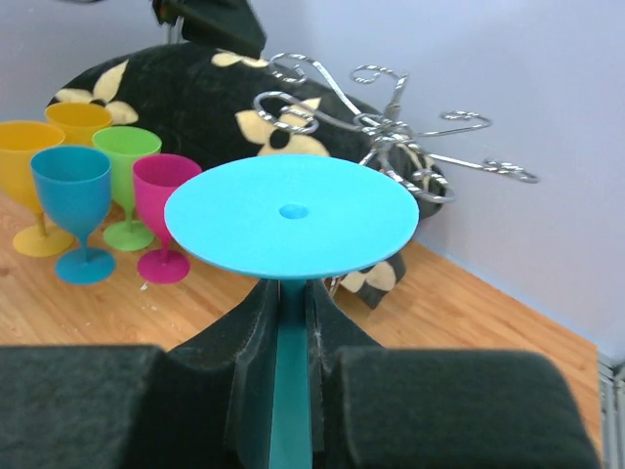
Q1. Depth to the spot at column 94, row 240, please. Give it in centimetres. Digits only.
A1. 57.8

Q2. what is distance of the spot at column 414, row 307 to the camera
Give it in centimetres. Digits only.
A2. 64.6

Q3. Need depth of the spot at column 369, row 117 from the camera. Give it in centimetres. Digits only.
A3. 34.8

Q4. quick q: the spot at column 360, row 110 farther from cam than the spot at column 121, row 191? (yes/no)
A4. yes

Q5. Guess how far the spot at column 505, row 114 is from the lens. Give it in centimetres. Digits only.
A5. 64.2

